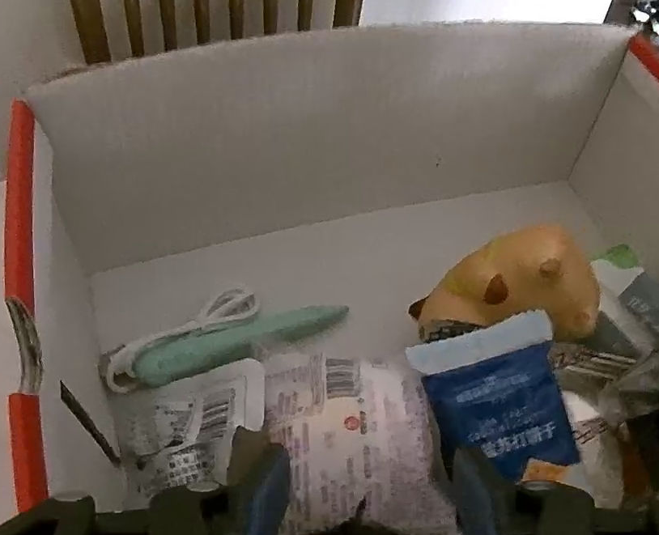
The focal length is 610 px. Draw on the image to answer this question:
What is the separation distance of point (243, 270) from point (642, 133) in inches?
8.22

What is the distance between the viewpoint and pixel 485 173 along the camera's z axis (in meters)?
0.315

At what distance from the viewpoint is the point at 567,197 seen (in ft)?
1.091

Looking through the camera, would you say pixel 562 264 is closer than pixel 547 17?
Yes

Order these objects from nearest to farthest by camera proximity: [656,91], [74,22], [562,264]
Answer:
[562,264], [656,91], [74,22]

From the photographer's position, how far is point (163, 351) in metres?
0.236

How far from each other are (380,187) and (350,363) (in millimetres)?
118

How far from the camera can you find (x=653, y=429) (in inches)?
6.77

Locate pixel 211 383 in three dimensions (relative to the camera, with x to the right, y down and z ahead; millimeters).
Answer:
(-45, 43, 224)

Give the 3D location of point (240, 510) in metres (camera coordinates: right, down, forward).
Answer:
(-0.016, 0.041, 0.097)

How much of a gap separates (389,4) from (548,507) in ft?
3.414

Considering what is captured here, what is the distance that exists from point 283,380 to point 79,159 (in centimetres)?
11.9

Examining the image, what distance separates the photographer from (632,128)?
27.6 centimetres

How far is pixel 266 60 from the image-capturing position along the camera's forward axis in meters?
0.222

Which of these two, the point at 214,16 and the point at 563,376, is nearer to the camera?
the point at 563,376

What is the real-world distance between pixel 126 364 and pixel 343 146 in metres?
0.133

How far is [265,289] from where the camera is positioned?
28.1 centimetres

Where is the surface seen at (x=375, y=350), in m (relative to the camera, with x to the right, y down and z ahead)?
(0.020, 0.036, 0.266)

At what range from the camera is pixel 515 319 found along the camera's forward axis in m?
0.204

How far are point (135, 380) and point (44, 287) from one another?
0.078 meters

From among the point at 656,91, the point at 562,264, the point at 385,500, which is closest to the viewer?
the point at 385,500

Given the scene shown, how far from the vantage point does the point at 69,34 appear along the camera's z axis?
2.858ft

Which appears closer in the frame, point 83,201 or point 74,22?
point 83,201
